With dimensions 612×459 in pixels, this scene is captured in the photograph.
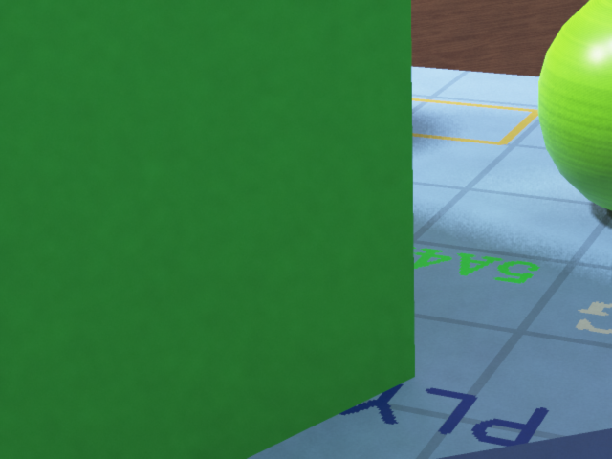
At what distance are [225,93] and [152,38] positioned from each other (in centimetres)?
2.2

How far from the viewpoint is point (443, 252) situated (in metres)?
0.422

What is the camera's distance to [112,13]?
0.865 ft

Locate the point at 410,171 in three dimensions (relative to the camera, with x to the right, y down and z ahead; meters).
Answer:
(0.024, -0.013, 0.330)

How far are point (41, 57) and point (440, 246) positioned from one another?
195 millimetres

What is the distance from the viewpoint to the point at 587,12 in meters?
0.424

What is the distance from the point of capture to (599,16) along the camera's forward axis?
417 mm

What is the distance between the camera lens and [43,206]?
0.864 feet

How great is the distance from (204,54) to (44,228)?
1.82 inches

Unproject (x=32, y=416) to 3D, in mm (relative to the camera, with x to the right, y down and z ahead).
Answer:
(-51, 35, 273)

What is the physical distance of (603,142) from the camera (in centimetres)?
41.0

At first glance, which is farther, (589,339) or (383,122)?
(589,339)

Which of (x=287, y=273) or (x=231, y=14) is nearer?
(x=231, y=14)

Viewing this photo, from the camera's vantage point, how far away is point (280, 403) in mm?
319

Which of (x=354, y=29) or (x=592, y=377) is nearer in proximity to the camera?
(x=354, y=29)

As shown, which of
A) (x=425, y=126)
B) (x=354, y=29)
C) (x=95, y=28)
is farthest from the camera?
(x=425, y=126)

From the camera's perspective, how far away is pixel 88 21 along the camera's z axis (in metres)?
0.260

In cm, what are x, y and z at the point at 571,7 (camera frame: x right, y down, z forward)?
(66.0, -55.3, 363.4)

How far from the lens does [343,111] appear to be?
0.311 m

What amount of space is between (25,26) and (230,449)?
10.7 centimetres

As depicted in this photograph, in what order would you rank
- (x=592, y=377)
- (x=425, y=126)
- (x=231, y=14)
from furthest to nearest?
(x=425, y=126) > (x=592, y=377) > (x=231, y=14)

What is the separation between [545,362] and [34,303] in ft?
0.457

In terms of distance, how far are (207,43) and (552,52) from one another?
0.578ft
